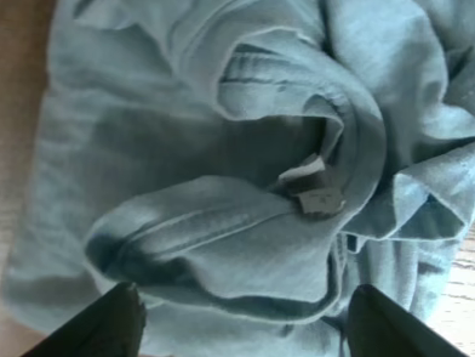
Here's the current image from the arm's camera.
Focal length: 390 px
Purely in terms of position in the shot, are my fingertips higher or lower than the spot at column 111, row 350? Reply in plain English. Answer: In the shot, the fingertips appear higher than the spot at column 111, row 350.
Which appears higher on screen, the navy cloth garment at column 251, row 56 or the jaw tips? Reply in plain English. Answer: The navy cloth garment at column 251, row 56 is higher in the frame.
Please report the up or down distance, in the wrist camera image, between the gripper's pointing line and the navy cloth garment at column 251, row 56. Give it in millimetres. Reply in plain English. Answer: Move 44 mm up.
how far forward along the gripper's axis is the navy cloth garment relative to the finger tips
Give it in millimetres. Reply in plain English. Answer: Approximately 83 mm.
